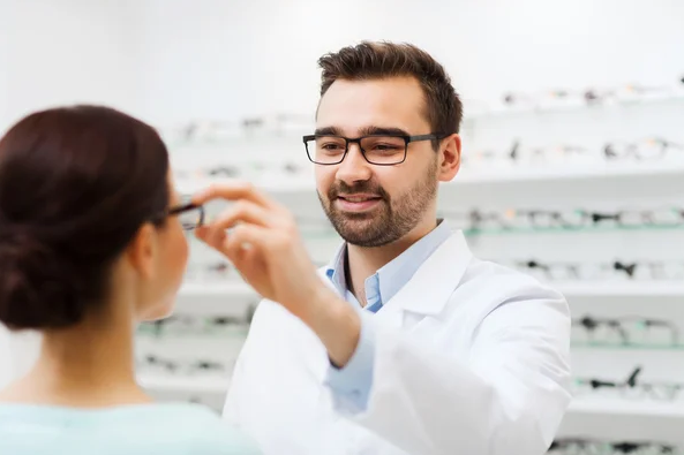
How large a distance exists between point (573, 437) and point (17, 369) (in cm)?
199

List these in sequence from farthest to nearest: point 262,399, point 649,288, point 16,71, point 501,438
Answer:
point 16,71, point 649,288, point 262,399, point 501,438

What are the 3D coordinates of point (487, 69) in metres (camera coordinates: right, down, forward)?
(0.53, -0.58, 2.86)

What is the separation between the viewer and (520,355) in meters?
1.04

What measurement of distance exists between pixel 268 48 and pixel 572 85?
125cm

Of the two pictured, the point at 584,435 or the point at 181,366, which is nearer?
the point at 584,435

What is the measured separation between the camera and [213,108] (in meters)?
3.32

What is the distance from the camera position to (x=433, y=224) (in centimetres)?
142

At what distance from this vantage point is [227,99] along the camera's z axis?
3300 mm

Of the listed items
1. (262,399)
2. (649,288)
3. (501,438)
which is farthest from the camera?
(649,288)

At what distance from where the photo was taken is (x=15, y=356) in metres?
2.79

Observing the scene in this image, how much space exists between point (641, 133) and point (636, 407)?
3.06 ft

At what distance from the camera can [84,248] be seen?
71cm

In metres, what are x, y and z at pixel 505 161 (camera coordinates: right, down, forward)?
(0.59, -0.24, 2.81)

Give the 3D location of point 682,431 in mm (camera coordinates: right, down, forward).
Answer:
(1127, 676, 2577)

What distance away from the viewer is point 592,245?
2707mm

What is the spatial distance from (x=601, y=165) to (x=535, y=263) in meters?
0.42

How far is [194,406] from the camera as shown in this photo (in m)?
0.74

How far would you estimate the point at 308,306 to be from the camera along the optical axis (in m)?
0.78

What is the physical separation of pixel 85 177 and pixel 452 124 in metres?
0.89

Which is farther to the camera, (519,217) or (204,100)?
(204,100)

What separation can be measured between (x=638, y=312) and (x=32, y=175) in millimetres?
2369

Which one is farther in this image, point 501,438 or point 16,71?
point 16,71
